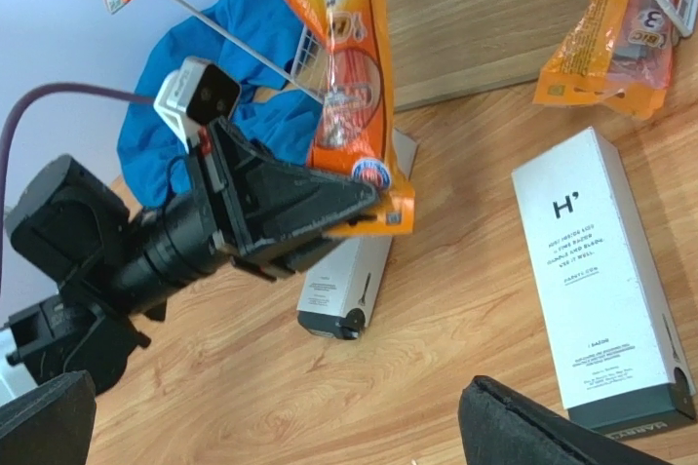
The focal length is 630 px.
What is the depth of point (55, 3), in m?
0.784
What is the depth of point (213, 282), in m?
0.738
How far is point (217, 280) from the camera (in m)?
0.728
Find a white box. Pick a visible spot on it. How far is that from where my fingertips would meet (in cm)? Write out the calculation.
Where the fingertips would meet: pixel (272, 392), depth ≈ 14.9 cm
White box: pixel (622, 369), depth ≈ 32.6 cm
Forward = object depth - fingertip depth = 32.6 - 14.9 = 17.7 cm
Right of the fingertips ≈ 18.2 cm
Down from the fingertips ≈ 0.9 cm
Total distance = √(forward² + right² + down²) = √(17.7² + 18.2² + 0.9²) = 25.4 cm
